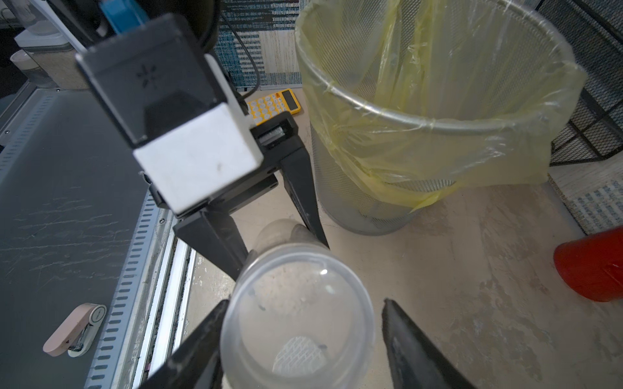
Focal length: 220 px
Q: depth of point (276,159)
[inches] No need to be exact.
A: 6 in.
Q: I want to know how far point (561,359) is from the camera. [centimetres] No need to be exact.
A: 32 cm.
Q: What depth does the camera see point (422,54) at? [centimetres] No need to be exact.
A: 33 cm.
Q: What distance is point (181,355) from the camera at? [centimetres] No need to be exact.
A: 7 cm.
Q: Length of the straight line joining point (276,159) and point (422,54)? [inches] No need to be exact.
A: 13 in.
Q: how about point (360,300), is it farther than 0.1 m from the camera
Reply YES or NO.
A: NO.
